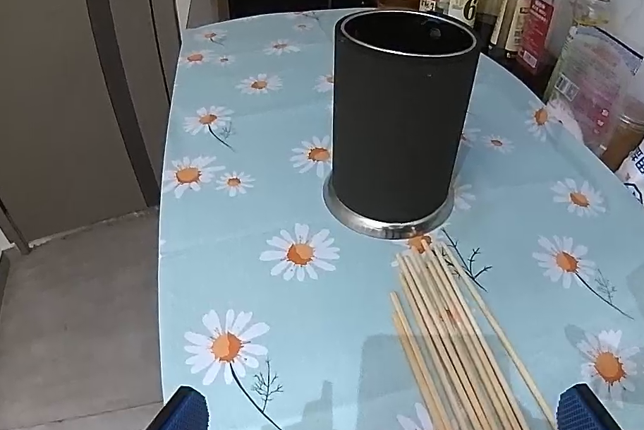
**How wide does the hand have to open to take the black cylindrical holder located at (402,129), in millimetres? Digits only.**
100

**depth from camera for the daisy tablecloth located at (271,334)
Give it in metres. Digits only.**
0.304

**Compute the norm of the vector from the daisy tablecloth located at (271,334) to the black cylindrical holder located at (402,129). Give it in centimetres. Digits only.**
17.3

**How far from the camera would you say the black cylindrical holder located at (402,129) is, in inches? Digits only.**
11.7

